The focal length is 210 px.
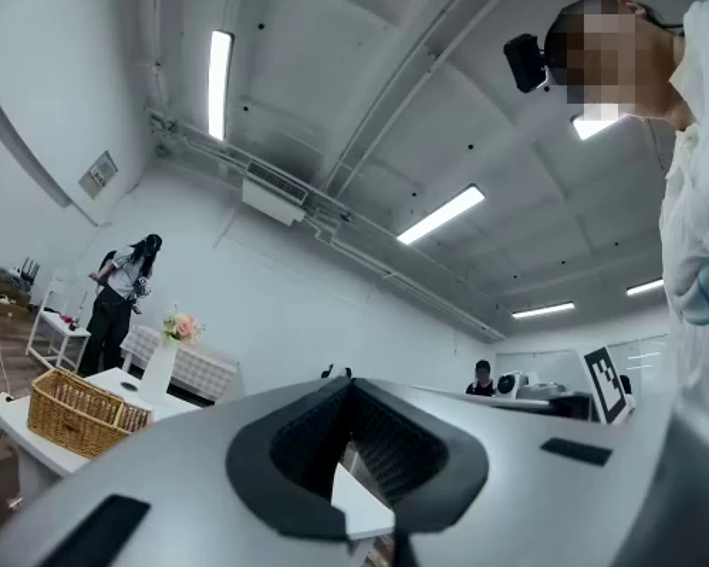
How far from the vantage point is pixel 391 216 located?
3.594 metres

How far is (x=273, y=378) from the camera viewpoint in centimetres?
274.0

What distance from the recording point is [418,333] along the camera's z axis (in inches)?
159.38

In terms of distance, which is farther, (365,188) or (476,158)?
(365,188)

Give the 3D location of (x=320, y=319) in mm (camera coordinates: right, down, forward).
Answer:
(-526, 551, 3262)

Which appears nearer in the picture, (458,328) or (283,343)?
(283,343)

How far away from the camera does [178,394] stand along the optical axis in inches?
82.87

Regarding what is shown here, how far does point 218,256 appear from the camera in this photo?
277.6cm

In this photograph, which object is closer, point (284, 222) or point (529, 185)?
point (529, 185)

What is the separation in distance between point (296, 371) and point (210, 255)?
208.6 cm

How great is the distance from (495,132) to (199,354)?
3.773 m

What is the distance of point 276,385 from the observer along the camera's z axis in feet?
8.954

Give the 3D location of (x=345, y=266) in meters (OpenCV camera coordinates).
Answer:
(-0.148, -0.296, 3.697)

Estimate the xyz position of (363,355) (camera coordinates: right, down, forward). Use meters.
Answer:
(0.141, 1.190, 3.417)

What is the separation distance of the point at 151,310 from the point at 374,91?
373.7 centimetres

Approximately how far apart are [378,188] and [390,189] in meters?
0.174

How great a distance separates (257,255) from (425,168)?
2689mm

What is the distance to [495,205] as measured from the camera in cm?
270.7

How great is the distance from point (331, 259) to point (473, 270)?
304.5 cm

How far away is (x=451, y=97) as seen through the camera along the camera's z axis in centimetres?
166.9

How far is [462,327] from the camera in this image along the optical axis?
4710mm
